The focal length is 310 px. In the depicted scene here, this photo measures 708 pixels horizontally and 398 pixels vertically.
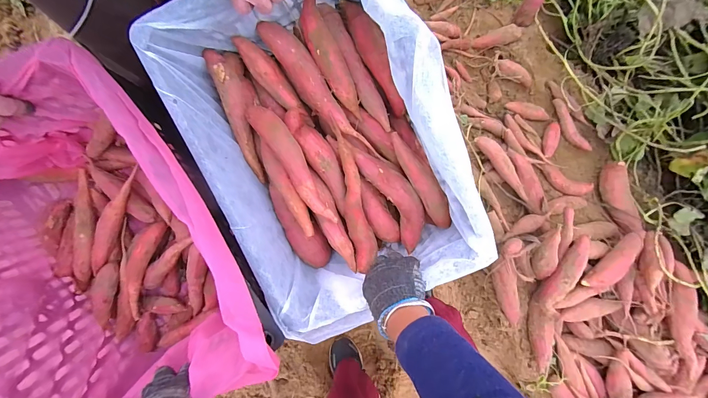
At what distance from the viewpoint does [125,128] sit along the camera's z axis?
0.40 m

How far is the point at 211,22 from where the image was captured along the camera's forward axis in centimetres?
43.9

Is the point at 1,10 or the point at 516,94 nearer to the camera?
the point at 516,94

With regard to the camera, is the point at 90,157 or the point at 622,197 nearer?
the point at 90,157

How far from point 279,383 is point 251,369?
51.5 cm

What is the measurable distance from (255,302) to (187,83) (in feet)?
1.12

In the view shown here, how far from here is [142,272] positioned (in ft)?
1.88

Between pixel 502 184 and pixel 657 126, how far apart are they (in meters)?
0.40

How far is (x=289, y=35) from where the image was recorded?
49.7 centimetres

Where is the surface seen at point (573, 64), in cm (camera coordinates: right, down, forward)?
(65.2, -40.2, 93.1)

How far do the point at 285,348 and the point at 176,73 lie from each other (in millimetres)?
750

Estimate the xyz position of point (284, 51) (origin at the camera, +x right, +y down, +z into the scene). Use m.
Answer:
(-0.108, -0.230, 0.486)

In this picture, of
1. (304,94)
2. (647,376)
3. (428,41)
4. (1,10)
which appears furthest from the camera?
(1,10)

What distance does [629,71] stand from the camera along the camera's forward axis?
83.5 cm

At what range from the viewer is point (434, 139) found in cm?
41.4

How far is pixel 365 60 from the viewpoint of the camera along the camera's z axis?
1.710 feet

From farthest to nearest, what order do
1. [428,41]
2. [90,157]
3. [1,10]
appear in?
1. [1,10]
2. [90,157]
3. [428,41]

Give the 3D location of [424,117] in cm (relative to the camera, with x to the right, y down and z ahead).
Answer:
(9.2, -10.7, 41.2)

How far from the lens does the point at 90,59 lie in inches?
15.62

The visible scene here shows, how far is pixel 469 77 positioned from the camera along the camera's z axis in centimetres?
93.6

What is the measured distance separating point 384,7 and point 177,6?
0.878 ft

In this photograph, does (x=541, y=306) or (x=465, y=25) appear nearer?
(x=541, y=306)

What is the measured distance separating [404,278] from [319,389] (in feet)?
2.24
